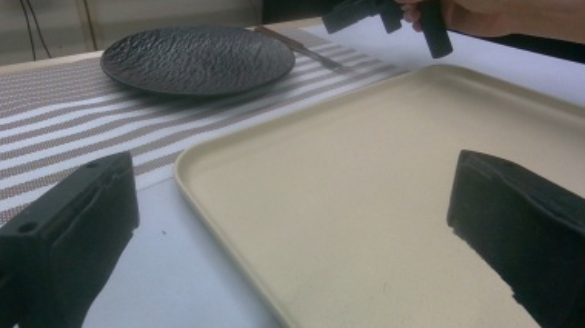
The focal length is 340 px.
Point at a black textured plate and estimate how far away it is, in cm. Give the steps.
Pixel: (180, 60)
Edges: (102, 60), (293, 60)
Span in pixels = 293 − 102 = 191 px
Real span ≈ 20.2 cm
Depth = focal length × real span / span in pixels = 340 × 20.2 / 191 = 36.0 cm
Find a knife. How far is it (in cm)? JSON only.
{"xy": [336, 65], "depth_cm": 42.5}
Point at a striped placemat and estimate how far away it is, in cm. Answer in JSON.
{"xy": [48, 117], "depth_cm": 28.9}
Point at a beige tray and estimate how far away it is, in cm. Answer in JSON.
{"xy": [316, 190], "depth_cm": 22.6}
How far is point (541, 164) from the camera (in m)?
0.263
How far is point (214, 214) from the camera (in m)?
0.203
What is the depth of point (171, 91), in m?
0.302
